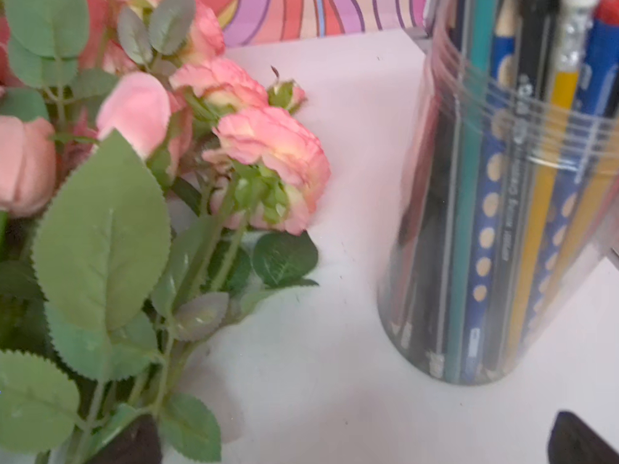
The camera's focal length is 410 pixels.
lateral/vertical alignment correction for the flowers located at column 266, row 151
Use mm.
left by 51, up by 10
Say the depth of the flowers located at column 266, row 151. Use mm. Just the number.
223
